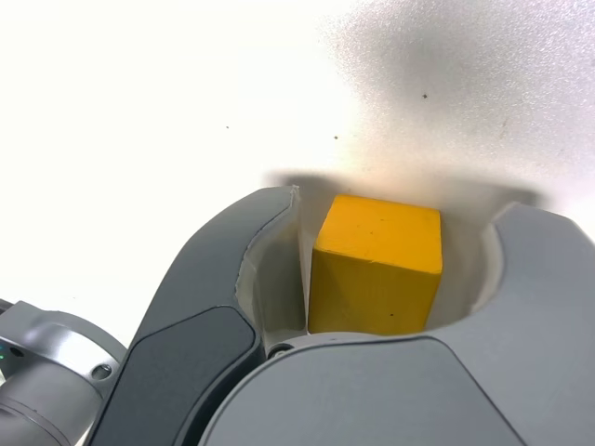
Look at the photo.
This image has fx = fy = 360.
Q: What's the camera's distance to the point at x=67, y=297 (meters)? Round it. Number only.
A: 0.25
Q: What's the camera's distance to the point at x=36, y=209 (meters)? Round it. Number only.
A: 0.21
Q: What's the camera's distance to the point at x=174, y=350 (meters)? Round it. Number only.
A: 0.07
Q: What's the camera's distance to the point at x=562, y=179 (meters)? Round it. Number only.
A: 0.12
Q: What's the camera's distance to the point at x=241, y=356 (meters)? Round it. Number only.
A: 0.07
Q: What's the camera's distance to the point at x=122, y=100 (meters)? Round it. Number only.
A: 0.15
